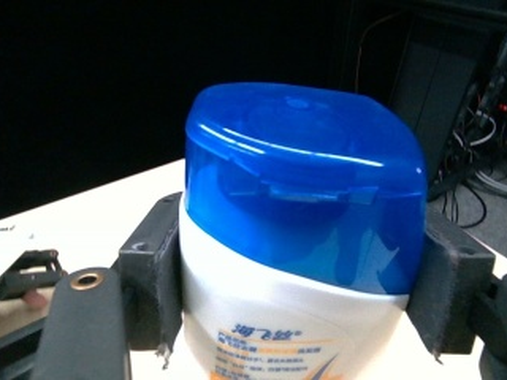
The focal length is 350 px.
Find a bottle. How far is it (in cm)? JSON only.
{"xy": [276, 333], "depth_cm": 7.1}
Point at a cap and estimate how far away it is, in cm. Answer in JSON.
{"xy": [300, 182], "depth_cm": 6.0}
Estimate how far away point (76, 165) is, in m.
0.890
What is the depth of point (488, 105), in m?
1.390
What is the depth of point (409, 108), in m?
1.261
